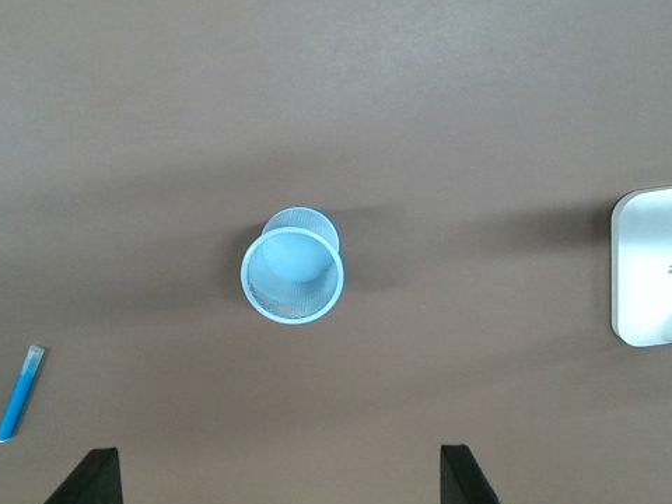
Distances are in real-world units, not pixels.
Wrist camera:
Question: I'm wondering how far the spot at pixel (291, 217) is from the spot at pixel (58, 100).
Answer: 25.4 centimetres.

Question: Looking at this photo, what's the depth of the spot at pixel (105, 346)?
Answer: 58.9 centimetres.

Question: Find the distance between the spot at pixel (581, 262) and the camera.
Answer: 56.5 centimetres.

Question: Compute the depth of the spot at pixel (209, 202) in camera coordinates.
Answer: 54.4 centimetres.

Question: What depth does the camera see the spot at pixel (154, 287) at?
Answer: 57.0 centimetres.

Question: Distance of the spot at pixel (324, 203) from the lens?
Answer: 54.5 centimetres.

